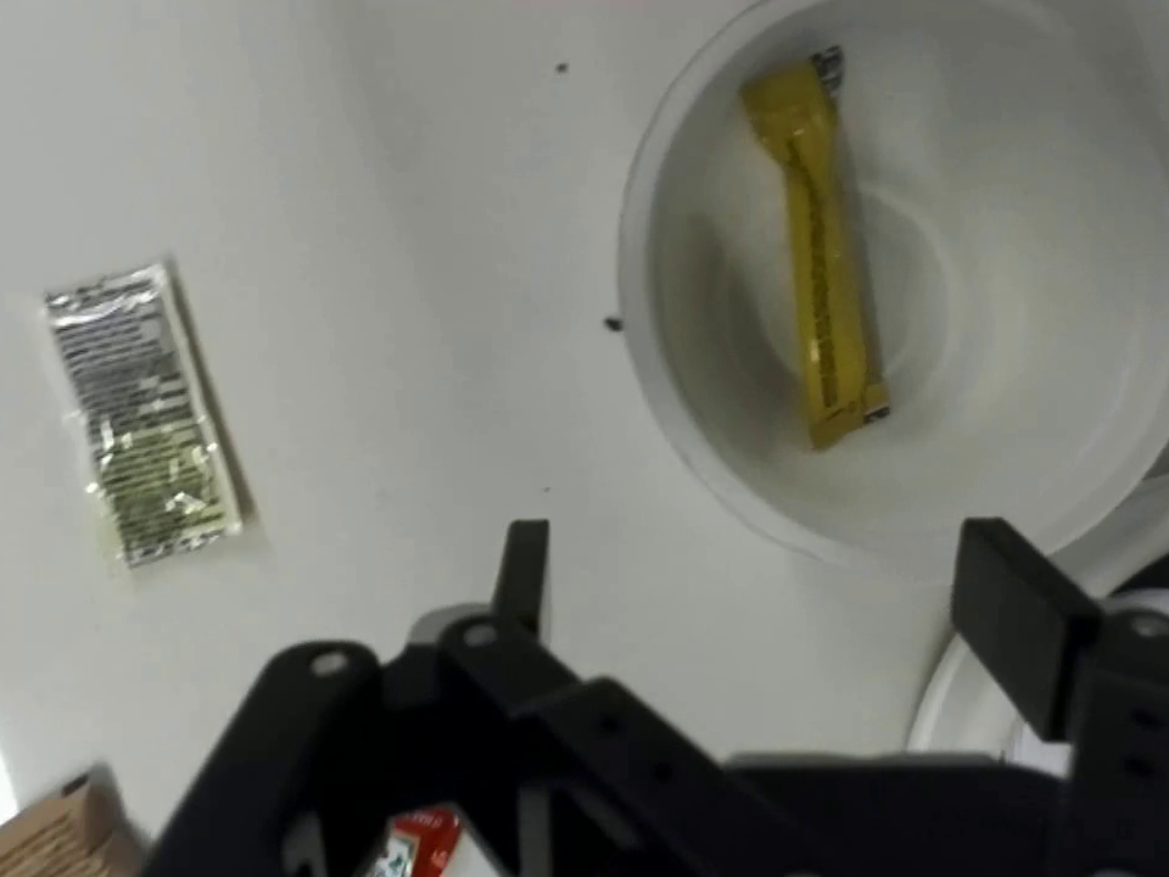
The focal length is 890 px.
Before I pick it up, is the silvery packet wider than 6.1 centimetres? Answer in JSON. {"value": false}
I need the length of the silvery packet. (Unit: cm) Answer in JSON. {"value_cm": 7.8}
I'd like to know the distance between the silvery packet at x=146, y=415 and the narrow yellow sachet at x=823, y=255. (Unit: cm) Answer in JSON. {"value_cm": 19.6}
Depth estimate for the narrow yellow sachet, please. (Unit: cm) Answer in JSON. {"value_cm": 26.1}
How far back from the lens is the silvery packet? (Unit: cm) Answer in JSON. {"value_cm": 24.4}
